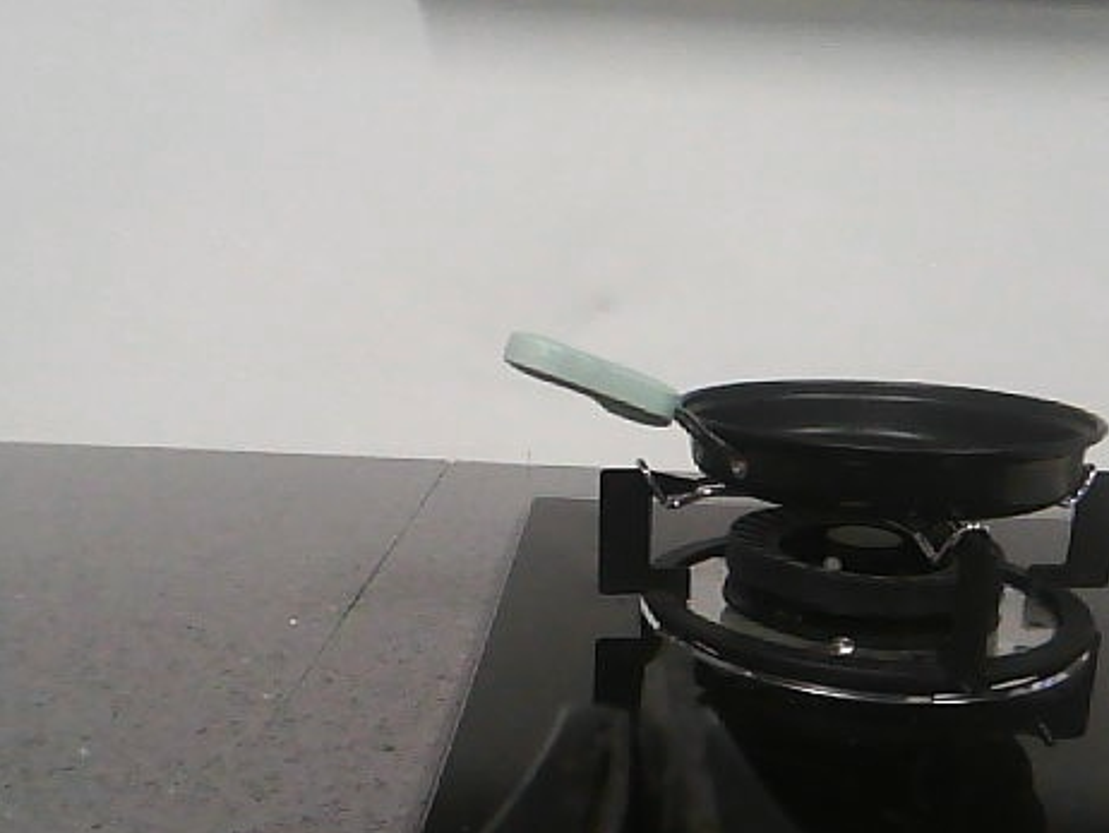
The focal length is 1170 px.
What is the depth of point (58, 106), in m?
0.682
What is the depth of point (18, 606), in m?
0.474
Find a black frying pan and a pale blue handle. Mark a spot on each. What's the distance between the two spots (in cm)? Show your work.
Black frying pan: pixel (1018, 464), depth ≈ 39.4 cm
Pale blue handle: pixel (634, 394), depth ≈ 39.9 cm
Difference across the image ≈ 13.1 cm
Depth difference = 39.9 - 39.4 = 0.5 cm
Straight-line distance = √(difference across the image² + depth difference²) = √(13.1² + 0.5²) = 13.1 cm
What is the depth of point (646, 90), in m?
0.681
